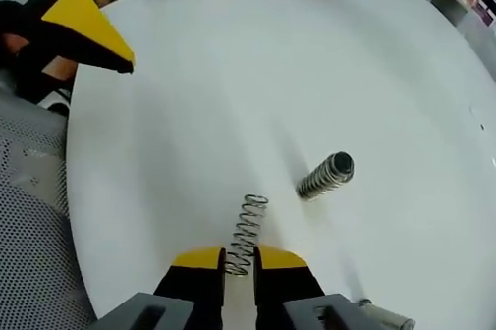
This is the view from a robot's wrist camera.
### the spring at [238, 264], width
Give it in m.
about 0.015 metres

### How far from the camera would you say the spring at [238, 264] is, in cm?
about 11.9 centimetres

